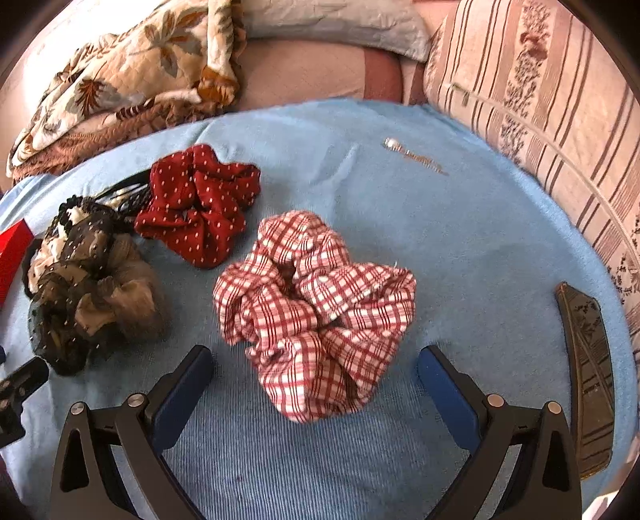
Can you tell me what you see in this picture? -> Several scrunchies, a small gold-coloured item and a dark brown oblong object lie on a blue fabric surface, with patterned cushions and cloth behind and gripper jaws in front.
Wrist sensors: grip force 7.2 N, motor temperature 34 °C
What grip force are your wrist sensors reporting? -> The grip force is 7.2 N.
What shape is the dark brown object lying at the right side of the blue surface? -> Long and roughly rectangular
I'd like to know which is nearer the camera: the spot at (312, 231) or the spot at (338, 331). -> the spot at (338, 331)
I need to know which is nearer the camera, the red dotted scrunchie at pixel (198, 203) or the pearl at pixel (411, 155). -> the red dotted scrunchie
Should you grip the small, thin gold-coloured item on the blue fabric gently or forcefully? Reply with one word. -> Gently
